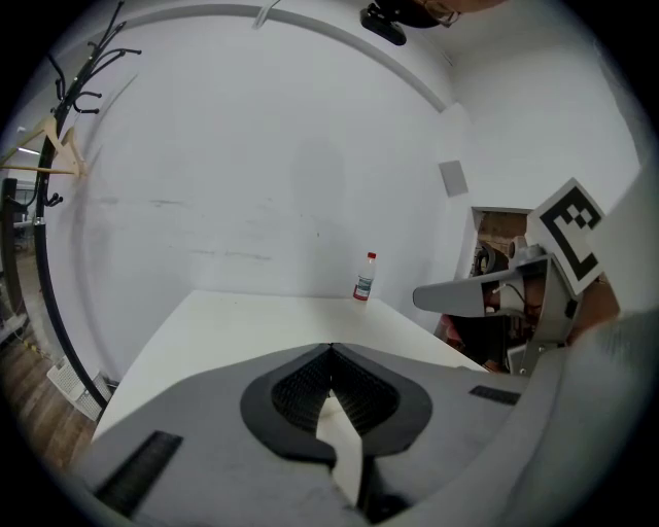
Work out how far point (452, 311) is from the camera's viewpoint. [meters] Return JSON.
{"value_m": 0.115}
Please tell me whether point (371, 238) or point (223, 264) is farther from the camera. Return JSON.
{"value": "point (371, 238)"}
What depth does the camera see point (397, 307) at? [meters] Return JSON.
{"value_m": 0.864}
Which is nearest the camera out of point (339, 267) and point (274, 267)? Return JSON.
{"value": "point (274, 267)"}
Say whether point (402, 233) is located less than 1.8 m from the camera that shot this. Return JSON.
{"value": true}
how far between point (452, 311) and point (339, 267)
[meters] Return JSON.
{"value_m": 0.548}
